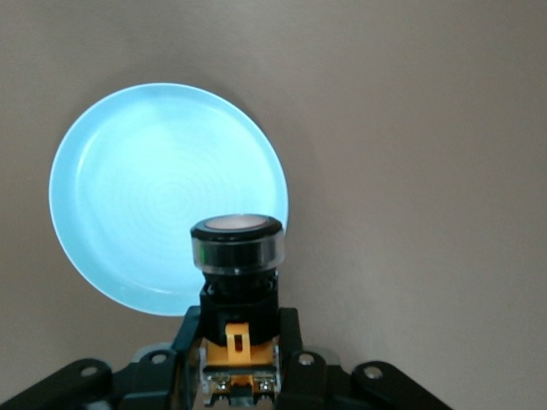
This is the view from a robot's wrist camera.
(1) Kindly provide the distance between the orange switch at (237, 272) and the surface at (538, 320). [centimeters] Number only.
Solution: 34.1
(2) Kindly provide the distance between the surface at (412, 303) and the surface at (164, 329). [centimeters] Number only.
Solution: 22.2
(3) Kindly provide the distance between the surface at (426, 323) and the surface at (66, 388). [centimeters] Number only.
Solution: 31.9
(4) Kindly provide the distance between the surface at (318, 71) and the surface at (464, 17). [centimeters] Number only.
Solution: 11.7
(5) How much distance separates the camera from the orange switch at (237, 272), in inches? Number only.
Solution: 5.3
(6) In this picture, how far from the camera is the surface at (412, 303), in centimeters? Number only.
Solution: 34.4
